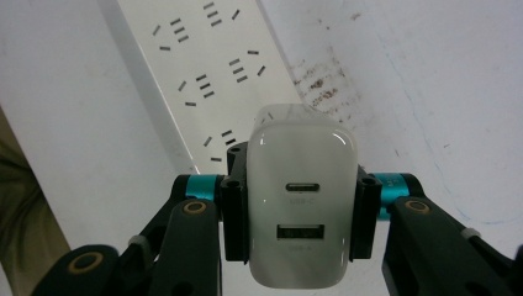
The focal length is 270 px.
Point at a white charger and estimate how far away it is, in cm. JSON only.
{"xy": [302, 159], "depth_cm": 7.5}
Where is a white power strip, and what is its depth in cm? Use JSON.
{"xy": [210, 54], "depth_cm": 18.3}
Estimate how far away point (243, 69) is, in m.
0.183
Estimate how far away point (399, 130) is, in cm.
21.1
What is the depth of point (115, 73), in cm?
21.3
